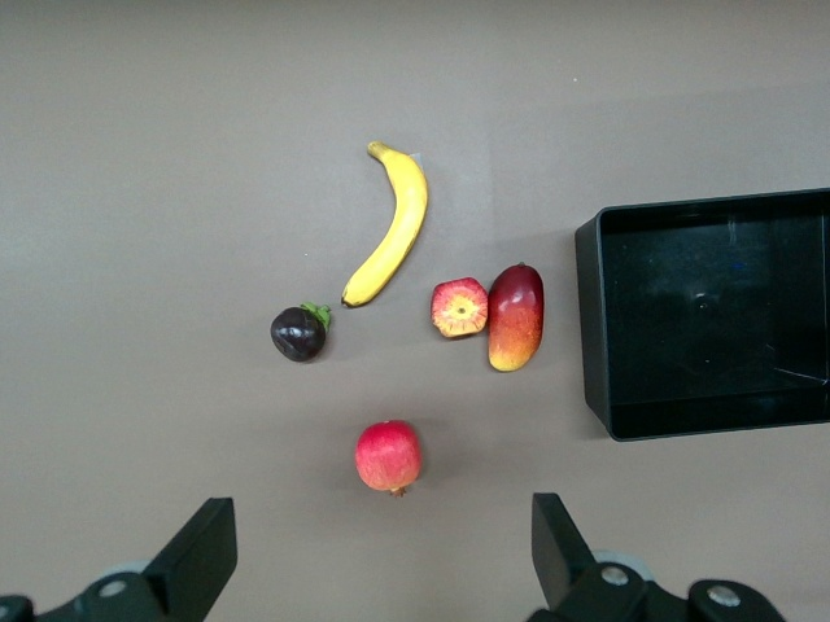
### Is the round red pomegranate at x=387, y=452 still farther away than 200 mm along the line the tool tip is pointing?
Yes.

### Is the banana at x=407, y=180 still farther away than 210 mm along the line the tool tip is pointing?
Yes.

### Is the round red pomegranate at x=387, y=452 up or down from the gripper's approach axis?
Down.

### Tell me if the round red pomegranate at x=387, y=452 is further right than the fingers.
No.

